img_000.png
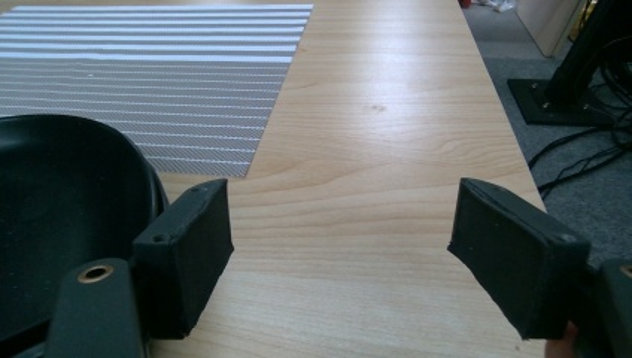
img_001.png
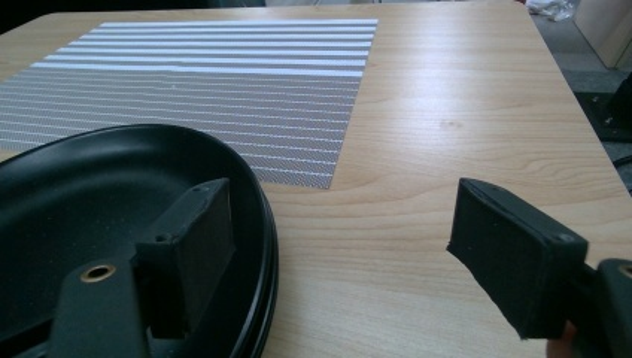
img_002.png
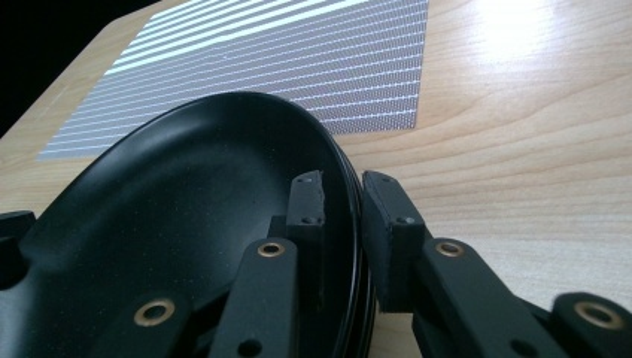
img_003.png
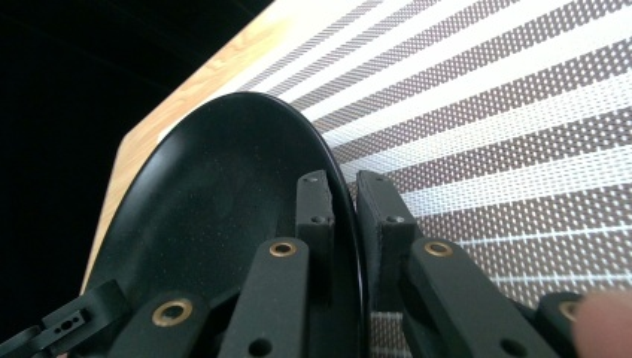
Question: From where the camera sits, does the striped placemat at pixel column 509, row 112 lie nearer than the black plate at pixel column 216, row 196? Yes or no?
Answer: yes

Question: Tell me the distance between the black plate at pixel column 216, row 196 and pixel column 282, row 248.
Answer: 129 mm

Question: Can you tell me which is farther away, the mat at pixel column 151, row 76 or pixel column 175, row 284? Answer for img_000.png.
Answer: the mat at pixel column 151, row 76

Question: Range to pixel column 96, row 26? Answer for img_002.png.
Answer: 1184 mm

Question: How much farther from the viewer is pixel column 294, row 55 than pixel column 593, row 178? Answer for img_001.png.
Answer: 166 mm

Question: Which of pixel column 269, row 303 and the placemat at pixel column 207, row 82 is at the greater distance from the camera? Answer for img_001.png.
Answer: the placemat at pixel column 207, row 82

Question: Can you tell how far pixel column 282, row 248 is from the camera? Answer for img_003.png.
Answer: 72 mm

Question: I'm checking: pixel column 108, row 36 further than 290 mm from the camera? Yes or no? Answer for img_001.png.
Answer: yes

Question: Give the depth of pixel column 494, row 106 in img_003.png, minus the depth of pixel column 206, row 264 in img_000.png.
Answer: 42 mm

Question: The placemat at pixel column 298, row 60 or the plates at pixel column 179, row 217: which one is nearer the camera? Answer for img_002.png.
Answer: the plates

